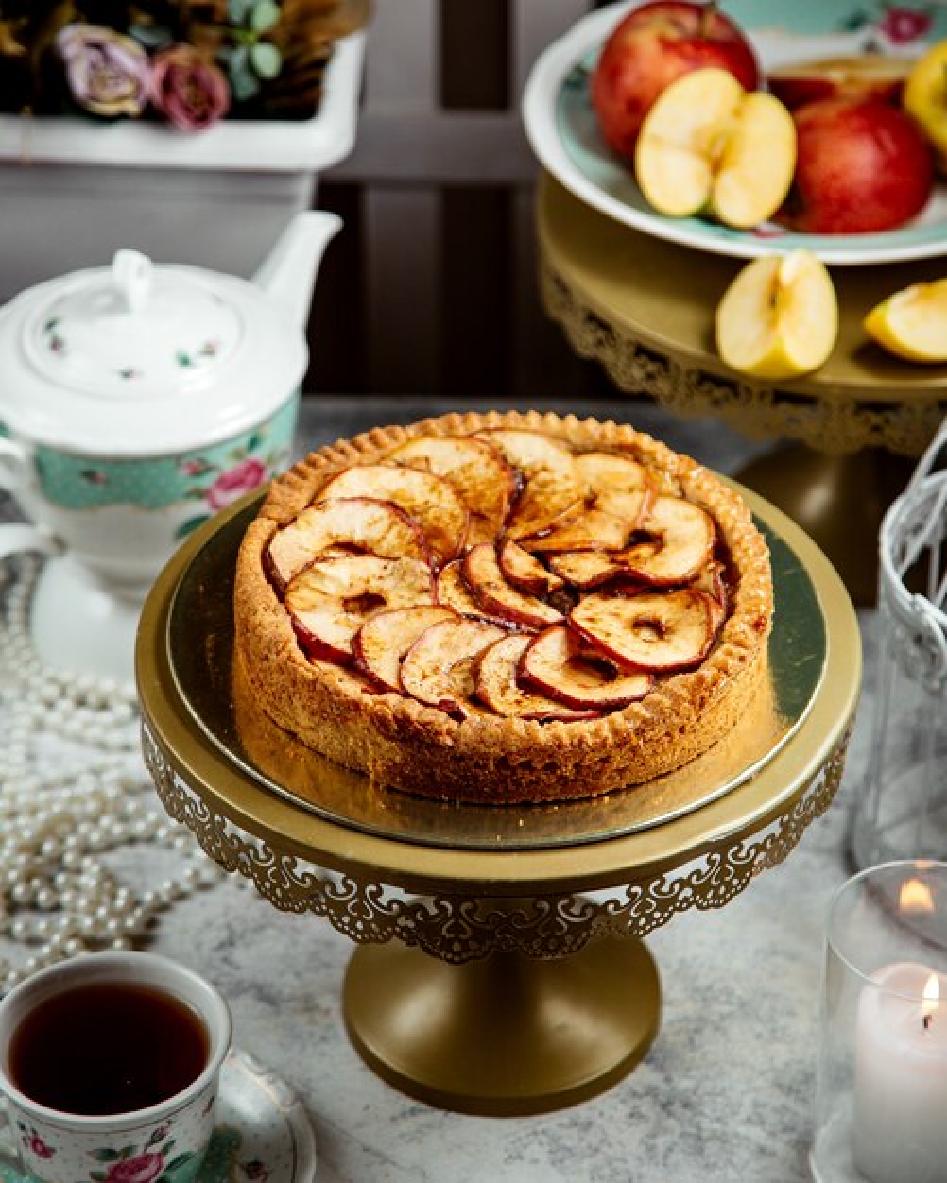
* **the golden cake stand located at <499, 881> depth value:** 1.12 metres.
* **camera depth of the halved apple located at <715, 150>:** 1.51 metres.
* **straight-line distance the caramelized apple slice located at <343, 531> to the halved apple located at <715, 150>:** 0.39 metres.
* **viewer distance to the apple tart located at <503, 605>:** 1.20 metres.
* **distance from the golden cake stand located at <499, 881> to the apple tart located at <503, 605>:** 0.13 metres.
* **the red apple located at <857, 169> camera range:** 1.48 metres.
